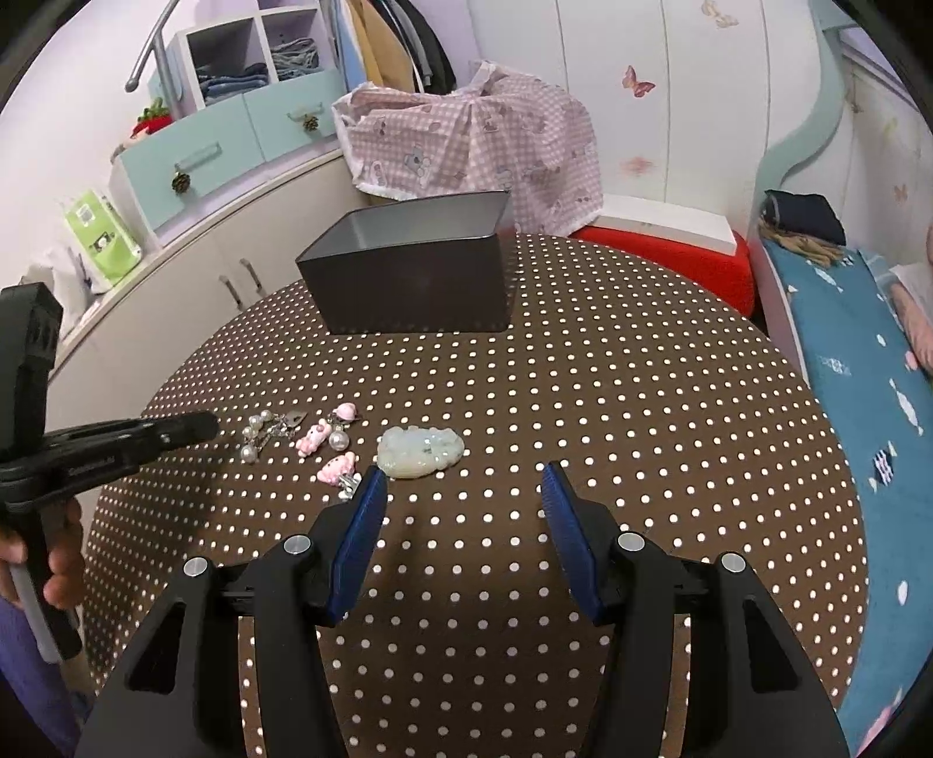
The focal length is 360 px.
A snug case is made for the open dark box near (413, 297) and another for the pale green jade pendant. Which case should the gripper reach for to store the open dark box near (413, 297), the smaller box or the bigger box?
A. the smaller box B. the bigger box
B
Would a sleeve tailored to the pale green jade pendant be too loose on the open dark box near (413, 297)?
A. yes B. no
B
